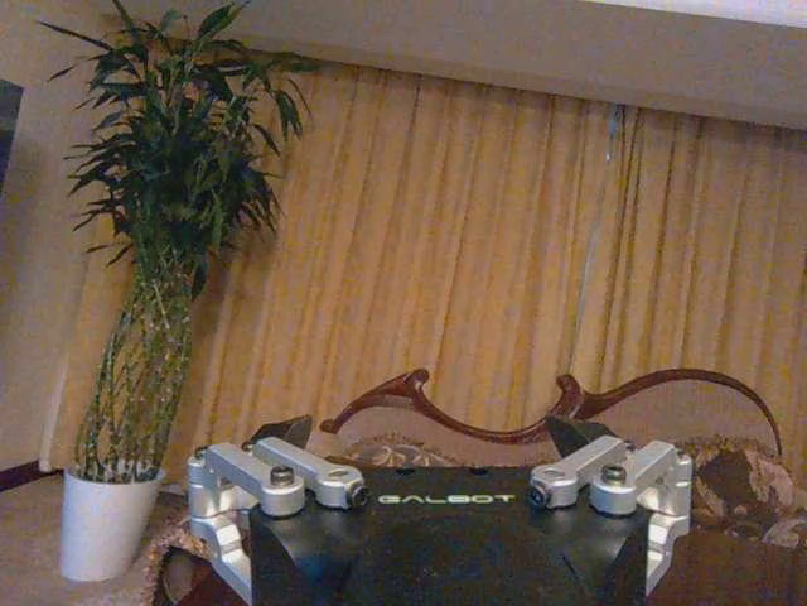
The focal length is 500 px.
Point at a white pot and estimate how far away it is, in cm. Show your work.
Pixel: (105, 516)
Edge pixels: (109, 578), (113, 484)
Size in the image = √((113 − 109)² + (578 − 484)²) = 94 px
Actual size ≈ 33.6 cm
Depth = focal length × actual size ÷ size in the image = 500 × 33.6 ÷ 94 = 178.7 cm
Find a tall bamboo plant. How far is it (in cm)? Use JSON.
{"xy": [174, 154], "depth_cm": 172.9}
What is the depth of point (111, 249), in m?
2.486
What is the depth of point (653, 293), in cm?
241.6
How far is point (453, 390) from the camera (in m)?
2.426
